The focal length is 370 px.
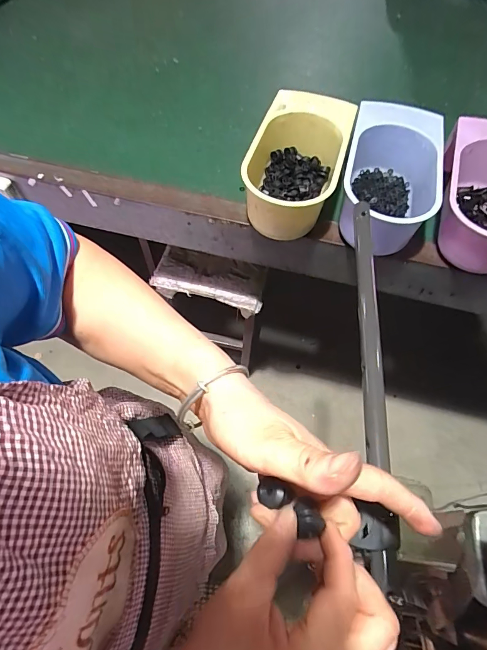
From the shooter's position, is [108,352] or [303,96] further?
[303,96]

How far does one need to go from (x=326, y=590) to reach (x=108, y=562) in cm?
12.7

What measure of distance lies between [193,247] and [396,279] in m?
0.362

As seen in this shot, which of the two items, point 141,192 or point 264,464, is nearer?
point 264,464

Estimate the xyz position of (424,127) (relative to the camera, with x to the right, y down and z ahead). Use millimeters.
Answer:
(290, -314, 617)

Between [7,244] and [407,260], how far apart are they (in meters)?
0.556

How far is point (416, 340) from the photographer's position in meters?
1.229

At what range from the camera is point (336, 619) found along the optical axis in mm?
187

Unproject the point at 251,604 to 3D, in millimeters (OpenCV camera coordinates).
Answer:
(4, 155, 197)

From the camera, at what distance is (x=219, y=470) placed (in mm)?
595

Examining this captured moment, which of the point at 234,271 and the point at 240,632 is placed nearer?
the point at 240,632

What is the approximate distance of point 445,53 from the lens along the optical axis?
2.572 ft

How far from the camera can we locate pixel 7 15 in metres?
0.826

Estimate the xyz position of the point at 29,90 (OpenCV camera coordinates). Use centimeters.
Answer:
(-42.8, -46.5, 76.2)

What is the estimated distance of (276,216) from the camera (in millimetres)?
551

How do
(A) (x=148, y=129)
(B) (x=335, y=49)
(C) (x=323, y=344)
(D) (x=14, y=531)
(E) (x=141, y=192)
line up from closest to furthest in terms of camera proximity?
(D) (x=14, y=531) → (E) (x=141, y=192) → (A) (x=148, y=129) → (B) (x=335, y=49) → (C) (x=323, y=344)

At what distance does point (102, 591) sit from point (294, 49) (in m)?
0.988

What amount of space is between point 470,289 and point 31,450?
0.666 m

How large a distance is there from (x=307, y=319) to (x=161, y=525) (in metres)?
1.116

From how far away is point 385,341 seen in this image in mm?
1270

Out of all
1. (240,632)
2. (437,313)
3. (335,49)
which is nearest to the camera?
(240,632)

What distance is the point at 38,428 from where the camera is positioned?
0.186 metres

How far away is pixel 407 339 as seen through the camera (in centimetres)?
124.1
